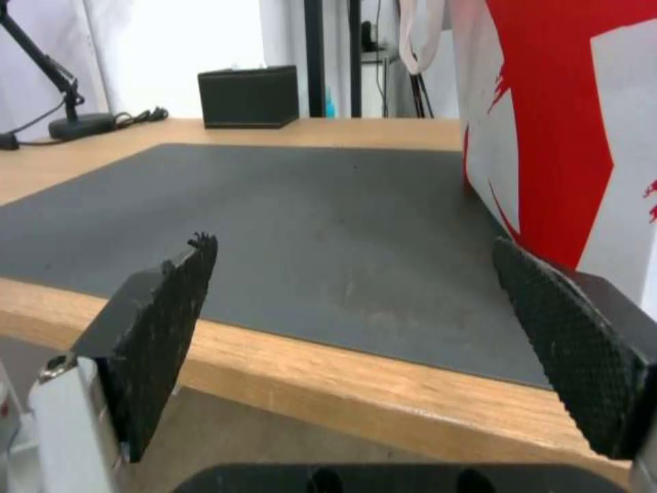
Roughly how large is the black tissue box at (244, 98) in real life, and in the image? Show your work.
Physical size ≈ 22.8 cm
Edge pixels: (201, 102), (297, 95)
Size in pixels = sqrt((297 - 201)^2 + (102 - 95)^2) = 96 px
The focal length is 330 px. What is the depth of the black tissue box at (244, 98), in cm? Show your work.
Distance = focal length * physical size / size in pixels = 330 * 22.8 / 96 = 78.4 cm
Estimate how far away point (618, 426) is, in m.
0.072
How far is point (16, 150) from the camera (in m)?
0.739
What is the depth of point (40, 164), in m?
0.630
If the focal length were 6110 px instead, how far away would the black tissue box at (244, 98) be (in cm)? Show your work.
Distance = focal length * physical size / size in pixels = 6110 * 22.8 / 96 = 1451.1 cm
